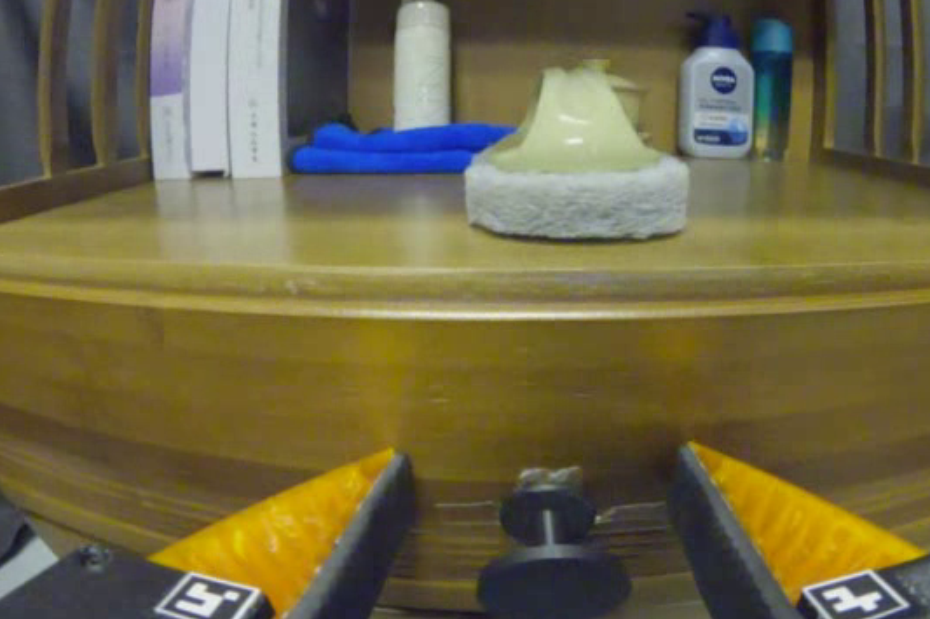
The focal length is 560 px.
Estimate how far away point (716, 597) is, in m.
0.089
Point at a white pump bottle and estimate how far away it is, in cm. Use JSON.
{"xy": [423, 20], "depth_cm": 39.4}
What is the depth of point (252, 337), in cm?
12.5
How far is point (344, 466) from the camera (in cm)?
12.8
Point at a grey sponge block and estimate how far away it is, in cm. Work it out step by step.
Location: (522, 203)
Edges: (466, 200), (686, 196)
Apparent span = sqrt((686 - 466)^2 + (200 - 196)^2) = 220 px
Actual span ≈ 6.4 cm
Distance = focal length * actual span / apparent span = 560 * 6.4 / 220 = 16.3 cm
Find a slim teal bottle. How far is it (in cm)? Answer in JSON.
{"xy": [772, 34], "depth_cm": 41.4}
